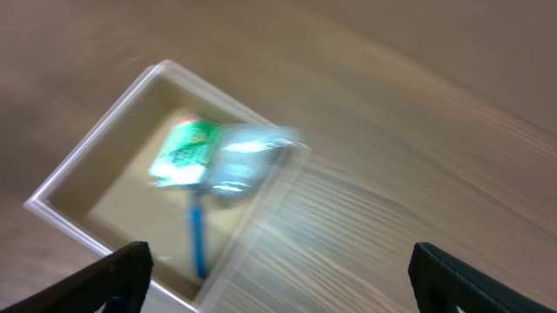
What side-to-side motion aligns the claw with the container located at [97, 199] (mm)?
Something like 227 mm left.
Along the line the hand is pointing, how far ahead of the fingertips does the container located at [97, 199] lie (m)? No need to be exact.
Approx. 0.23 m.
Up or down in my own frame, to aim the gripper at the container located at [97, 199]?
Move the gripper down.
